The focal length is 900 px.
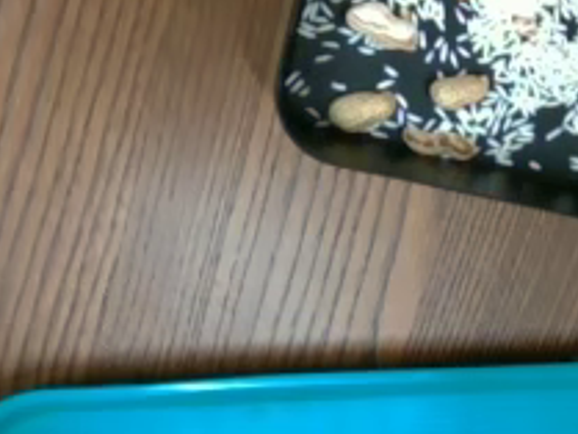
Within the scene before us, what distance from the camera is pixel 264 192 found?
0.34m

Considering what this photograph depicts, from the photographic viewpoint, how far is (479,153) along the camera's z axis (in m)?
0.35

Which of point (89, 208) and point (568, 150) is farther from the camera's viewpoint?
point (568, 150)

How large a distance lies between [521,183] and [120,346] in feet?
0.55

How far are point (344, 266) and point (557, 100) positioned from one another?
0.10 metres

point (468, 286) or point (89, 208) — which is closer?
point (89, 208)

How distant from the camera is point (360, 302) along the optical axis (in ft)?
1.17

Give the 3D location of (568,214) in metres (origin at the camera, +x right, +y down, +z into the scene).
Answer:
(0.105, -0.001, 0.348)

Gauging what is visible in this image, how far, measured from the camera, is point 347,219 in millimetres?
348

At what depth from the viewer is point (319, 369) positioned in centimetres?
35.8

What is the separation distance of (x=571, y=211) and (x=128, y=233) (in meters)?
0.17

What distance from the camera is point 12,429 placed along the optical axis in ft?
1.13

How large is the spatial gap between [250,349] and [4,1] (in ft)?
0.52

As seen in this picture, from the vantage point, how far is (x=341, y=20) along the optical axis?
0.33 meters

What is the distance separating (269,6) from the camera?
0.33m

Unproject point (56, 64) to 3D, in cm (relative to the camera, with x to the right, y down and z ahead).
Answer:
(-8.4, -5.4, 32.1)

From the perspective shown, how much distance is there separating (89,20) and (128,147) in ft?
0.15

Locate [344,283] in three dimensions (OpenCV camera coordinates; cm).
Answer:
(2.1, 2.6, 35.3)

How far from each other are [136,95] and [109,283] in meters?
0.07

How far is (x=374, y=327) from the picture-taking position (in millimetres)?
358
